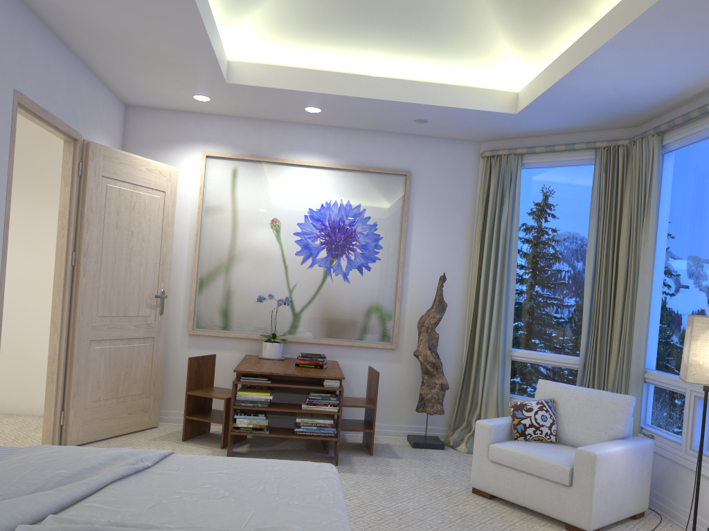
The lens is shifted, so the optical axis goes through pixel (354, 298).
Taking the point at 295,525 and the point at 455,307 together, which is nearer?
the point at 295,525

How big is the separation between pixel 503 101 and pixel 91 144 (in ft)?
9.11

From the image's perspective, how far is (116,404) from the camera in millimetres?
4369

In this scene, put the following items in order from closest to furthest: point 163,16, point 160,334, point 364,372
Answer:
point 163,16 → point 160,334 → point 364,372

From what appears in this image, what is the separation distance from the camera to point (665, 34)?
2865mm

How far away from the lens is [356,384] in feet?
16.5

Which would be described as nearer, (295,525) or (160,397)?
(295,525)

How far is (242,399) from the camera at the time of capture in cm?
408

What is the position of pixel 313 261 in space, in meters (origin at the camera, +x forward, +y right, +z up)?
(4.98, -0.33, 0.30)

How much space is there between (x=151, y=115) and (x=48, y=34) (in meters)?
1.48

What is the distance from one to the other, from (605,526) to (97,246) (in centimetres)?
357

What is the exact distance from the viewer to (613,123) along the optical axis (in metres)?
4.29

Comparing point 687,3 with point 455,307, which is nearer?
point 687,3

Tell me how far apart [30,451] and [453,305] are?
3.56 metres

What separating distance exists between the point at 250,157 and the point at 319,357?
5.66ft

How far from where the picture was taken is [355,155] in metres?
5.00

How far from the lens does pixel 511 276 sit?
4841mm

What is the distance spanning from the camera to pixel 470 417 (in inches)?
196

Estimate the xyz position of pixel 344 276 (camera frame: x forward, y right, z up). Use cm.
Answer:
(500, -8, 18)

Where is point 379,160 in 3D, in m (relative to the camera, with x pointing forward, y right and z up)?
(5.02, 0.20, 1.13)

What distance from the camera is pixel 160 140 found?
4.87m

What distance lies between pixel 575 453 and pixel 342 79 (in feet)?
9.09

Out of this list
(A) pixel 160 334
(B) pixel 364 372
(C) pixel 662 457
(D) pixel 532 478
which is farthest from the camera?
(B) pixel 364 372
